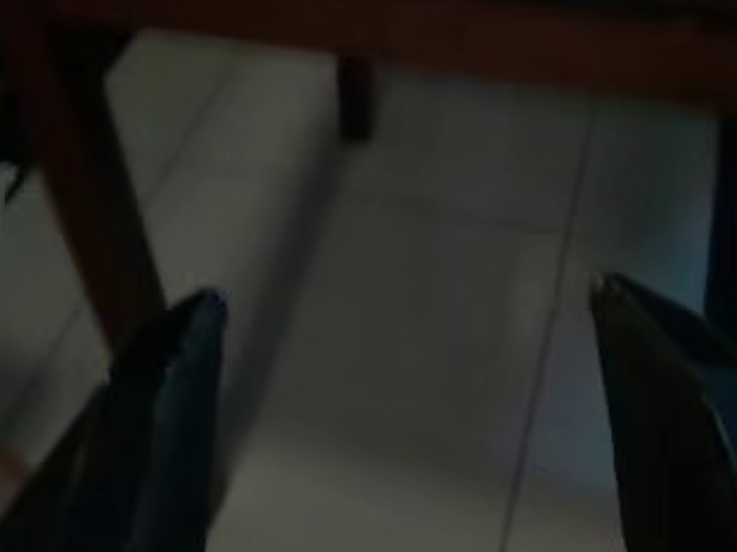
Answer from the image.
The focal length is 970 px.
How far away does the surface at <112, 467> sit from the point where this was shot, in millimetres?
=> ~79 mm
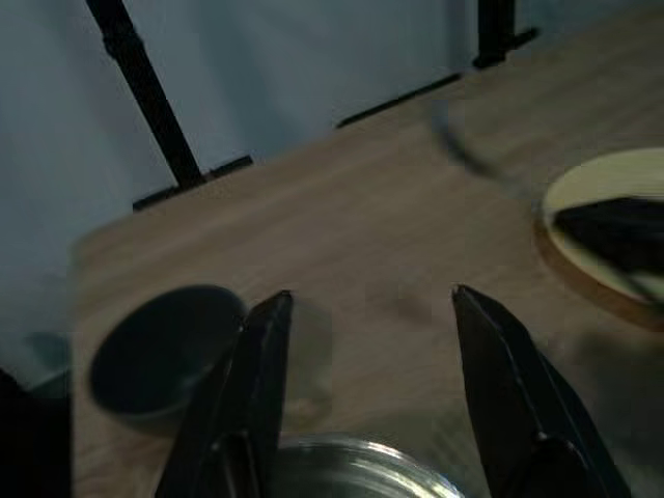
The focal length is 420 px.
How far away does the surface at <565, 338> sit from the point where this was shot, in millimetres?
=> ~265 mm
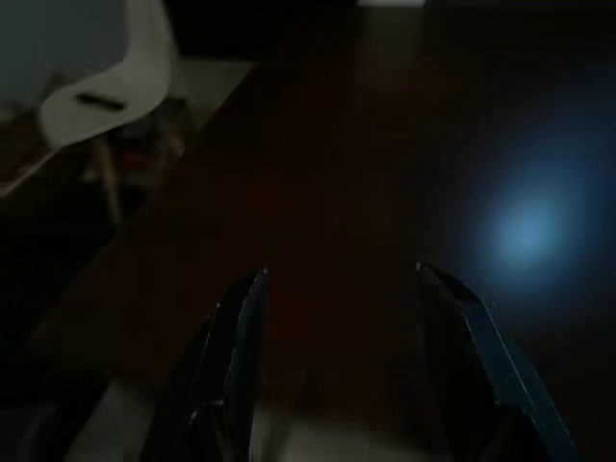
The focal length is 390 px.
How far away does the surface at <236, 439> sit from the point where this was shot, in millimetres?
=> ~72 mm
